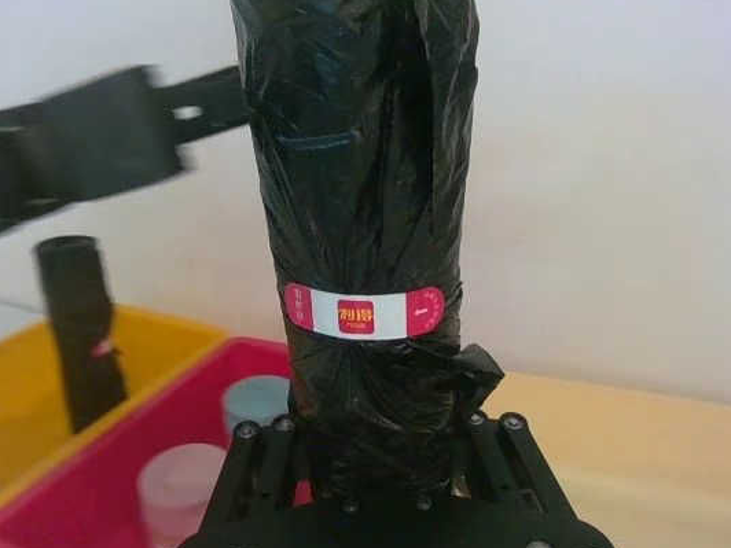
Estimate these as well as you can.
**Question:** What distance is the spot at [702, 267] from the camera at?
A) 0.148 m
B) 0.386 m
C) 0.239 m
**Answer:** B

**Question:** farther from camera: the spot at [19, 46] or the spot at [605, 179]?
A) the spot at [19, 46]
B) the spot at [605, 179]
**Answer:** A

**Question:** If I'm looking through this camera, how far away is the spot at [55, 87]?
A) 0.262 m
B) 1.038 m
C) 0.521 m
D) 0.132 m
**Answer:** C

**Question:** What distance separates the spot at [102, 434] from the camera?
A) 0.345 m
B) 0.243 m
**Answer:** A

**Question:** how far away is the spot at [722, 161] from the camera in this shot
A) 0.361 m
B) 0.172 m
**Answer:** A

